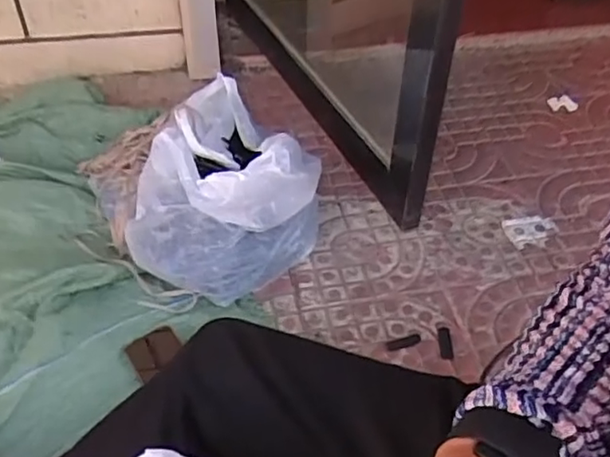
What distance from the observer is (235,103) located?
4.020 feet

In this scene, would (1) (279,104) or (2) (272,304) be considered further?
(1) (279,104)

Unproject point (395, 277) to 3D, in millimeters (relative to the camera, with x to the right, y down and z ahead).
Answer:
(161, 86, 1085)

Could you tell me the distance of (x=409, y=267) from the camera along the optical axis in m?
1.102

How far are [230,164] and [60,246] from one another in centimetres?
33.0

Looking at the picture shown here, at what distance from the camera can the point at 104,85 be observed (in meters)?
1.494

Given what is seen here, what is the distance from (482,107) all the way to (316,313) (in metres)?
0.839

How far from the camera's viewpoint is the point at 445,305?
1042mm

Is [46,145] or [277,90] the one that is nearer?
[46,145]

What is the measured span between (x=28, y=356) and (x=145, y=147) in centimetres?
41.6

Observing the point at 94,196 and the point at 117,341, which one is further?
the point at 94,196

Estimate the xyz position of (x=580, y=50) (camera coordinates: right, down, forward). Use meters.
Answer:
(0.798, -0.514, 1.768)

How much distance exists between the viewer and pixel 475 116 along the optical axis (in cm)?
154.2

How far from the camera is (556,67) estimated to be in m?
1.717

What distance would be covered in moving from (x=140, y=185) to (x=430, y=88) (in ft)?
1.642

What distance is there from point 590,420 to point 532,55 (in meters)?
1.648

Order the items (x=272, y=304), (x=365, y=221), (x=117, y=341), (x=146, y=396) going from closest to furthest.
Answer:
(x=146, y=396)
(x=117, y=341)
(x=272, y=304)
(x=365, y=221)

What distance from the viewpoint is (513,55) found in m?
1.755

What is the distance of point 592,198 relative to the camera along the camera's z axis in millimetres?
1269

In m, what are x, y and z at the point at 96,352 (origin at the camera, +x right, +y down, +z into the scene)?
(-0.306, 0.183, 0.909)

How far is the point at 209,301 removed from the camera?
1.003 meters

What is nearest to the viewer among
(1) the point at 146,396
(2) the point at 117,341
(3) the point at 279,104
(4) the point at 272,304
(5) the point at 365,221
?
(1) the point at 146,396

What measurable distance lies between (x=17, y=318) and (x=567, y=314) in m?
0.851
